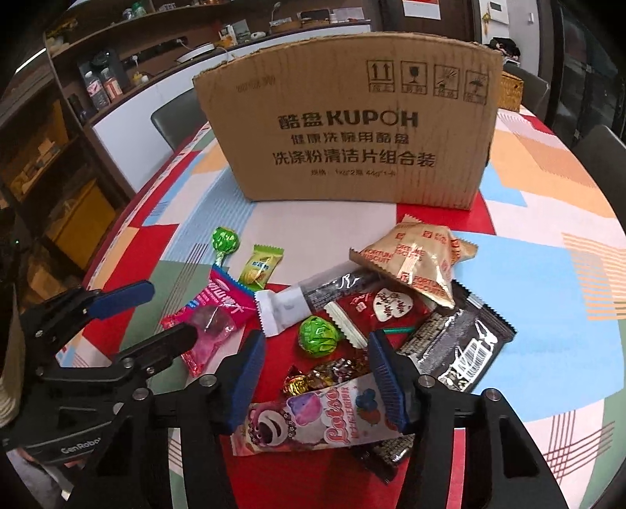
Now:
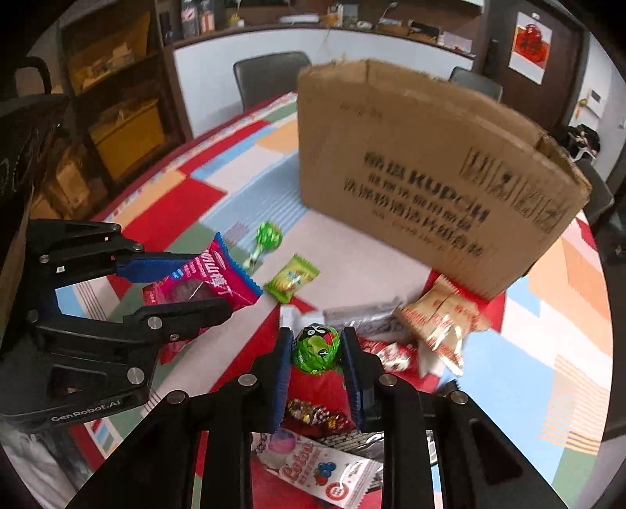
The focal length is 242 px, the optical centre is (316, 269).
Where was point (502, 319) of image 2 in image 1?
[491, 221]
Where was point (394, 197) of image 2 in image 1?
[324, 146]
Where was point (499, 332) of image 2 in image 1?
[494, 233]
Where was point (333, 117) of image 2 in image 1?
[236, 101]
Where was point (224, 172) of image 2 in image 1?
[171, 209]
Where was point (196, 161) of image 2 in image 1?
[143, 212]
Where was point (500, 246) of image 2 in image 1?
[446, 142]
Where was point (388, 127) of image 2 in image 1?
[285, 84]
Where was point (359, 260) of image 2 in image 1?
[320, 225]
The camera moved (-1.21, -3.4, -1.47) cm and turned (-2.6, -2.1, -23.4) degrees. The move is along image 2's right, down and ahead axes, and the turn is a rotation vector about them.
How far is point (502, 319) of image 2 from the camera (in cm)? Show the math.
Match in image 1: (491, 221)
Lens distortion: too large to triangulate
Estimated depth: about 18.7 cm
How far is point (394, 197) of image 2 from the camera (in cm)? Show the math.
Match in image 1: (324, 146)
Lens distortion: too large to triangulate
Estimated depth: about 18.2 cm
